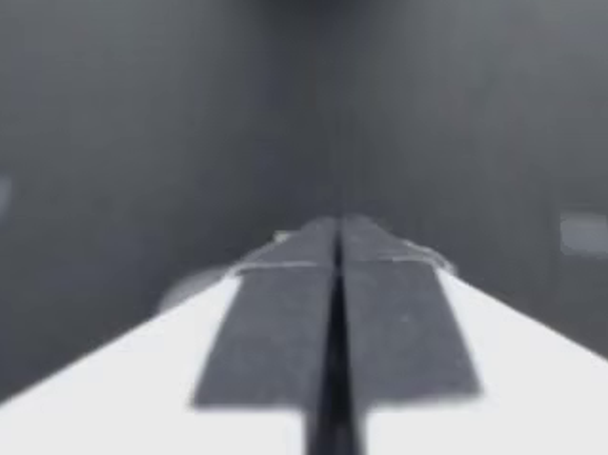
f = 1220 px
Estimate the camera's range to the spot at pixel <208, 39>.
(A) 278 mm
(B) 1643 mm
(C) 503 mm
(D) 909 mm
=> (C) 503 mm
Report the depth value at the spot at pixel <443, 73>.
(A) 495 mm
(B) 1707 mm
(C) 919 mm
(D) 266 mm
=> (A) 495 mm
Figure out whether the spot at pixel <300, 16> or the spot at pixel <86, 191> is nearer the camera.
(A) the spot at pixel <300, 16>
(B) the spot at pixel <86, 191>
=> (B) the spot at pixel <86, 191>
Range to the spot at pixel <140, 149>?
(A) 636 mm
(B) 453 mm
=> (B) 453 mm
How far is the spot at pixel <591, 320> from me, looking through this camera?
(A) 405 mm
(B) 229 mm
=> (A) 405 mm
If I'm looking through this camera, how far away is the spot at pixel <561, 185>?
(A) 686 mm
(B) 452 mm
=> (B) 452 mm
